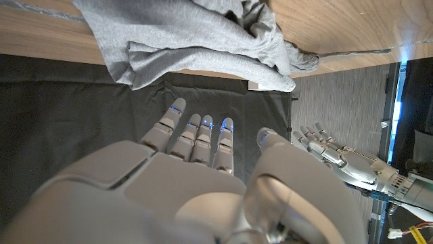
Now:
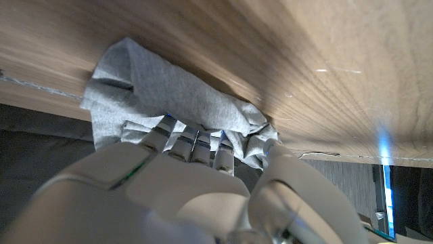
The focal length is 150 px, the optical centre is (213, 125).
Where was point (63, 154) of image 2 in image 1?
[85, 97]
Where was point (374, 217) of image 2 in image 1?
[378, 127]
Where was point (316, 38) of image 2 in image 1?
out of view
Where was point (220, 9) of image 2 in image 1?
out of view
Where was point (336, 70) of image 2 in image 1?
out of view
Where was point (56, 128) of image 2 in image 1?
[70, 74]
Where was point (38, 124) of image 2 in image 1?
[53, 71]
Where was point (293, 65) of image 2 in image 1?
out of view
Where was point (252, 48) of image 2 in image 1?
out of view
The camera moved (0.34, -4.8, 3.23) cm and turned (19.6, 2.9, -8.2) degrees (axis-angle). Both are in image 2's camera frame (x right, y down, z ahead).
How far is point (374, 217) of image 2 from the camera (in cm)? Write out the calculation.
Same point in image 1: (378, 127)
Lens distortion: small, but non-square pixels can throw off triangulation
Estimated depth ≈ 141.3 cm
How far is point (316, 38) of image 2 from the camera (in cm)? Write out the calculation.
Same point in image 1: out of view, so can't triangulate
Estimated depth ≈ 6.8 cm
